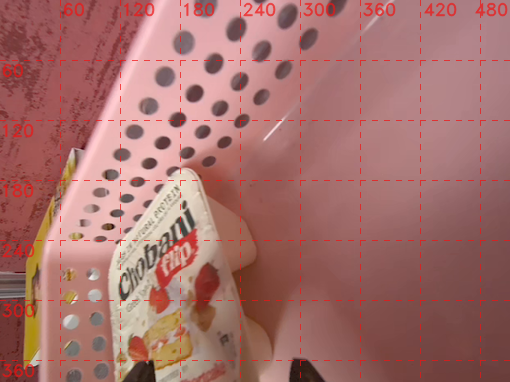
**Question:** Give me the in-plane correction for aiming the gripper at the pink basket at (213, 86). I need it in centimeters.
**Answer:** 0.3 cm to the left, 8.3 cm up

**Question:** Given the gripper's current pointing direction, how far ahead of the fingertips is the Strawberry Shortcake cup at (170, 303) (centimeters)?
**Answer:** approx. 4.0 cm

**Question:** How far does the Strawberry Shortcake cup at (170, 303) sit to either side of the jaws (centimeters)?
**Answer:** 2.4 cm to the left

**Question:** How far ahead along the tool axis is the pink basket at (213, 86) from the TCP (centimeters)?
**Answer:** approx. 7.4 cm

